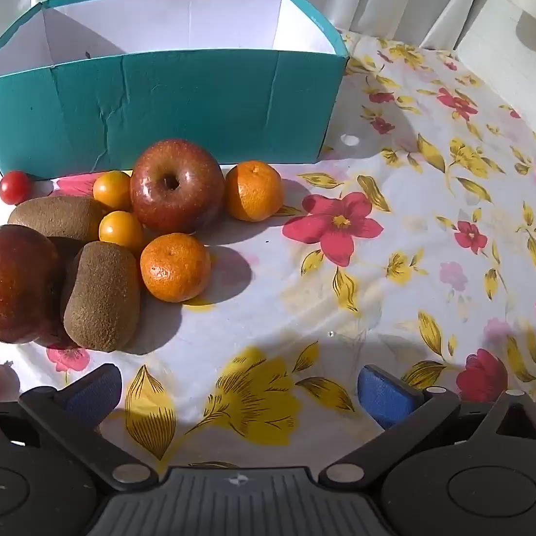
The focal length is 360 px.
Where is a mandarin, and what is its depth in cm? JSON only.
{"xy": [175, 263], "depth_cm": 21.0}
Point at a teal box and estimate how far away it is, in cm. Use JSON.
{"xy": [232, 67], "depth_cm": 21.3}
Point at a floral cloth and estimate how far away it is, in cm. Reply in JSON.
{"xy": [437, 252], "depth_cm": 27.5}
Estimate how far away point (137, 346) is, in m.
0.22
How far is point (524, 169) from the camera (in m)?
0.36
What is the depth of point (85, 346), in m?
0.19
